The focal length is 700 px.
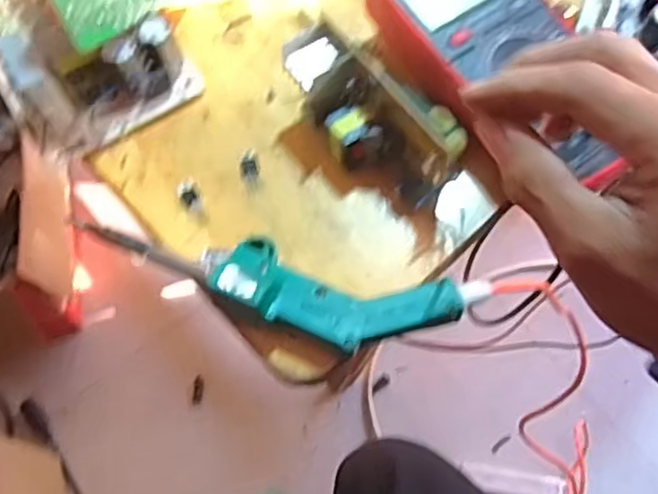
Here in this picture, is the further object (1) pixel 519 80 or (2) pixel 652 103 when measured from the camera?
(1) pixel 519 80

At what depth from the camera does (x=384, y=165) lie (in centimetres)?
41.2

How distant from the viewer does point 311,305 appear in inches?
14.83

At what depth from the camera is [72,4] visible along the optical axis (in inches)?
14.90

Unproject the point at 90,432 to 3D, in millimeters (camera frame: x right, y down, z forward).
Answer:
(-298, 230, 934)

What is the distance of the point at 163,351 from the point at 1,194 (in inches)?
12.27

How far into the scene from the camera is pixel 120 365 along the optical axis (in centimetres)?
96.3

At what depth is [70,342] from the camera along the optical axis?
38.51 inches

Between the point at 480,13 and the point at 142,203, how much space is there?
0.759ft

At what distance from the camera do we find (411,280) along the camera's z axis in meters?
0.397

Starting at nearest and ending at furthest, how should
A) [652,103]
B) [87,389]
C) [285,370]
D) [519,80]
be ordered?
[652,103] → [519,80] → [285,370] → [87,389]

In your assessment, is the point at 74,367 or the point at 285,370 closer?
the point at 285,370

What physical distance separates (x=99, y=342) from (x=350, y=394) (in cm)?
34.7

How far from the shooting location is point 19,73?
390 millimetres

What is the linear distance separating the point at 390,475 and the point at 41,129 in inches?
15.56

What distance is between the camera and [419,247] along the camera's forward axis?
15.93 inches

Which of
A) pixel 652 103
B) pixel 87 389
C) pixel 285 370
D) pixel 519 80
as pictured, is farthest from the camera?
pixel 87 389

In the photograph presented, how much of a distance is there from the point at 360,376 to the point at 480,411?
0.155 meters

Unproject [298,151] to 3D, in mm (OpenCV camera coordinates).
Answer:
(-18, -60, 432)

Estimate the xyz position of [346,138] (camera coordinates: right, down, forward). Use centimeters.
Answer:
(1.1, -6.2, 39.2)

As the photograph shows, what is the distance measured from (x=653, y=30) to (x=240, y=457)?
693mm

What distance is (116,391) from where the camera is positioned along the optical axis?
0.953 m

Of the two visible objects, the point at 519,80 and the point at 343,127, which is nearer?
the point at 519,80
